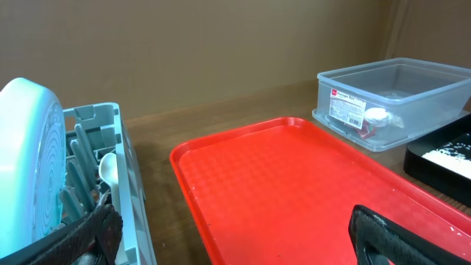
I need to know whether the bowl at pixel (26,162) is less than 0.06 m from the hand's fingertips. Nope.
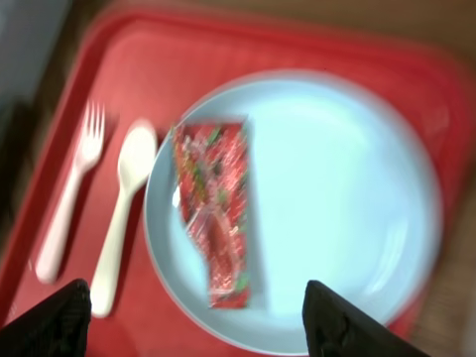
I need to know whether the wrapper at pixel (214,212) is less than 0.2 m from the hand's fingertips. Yep.
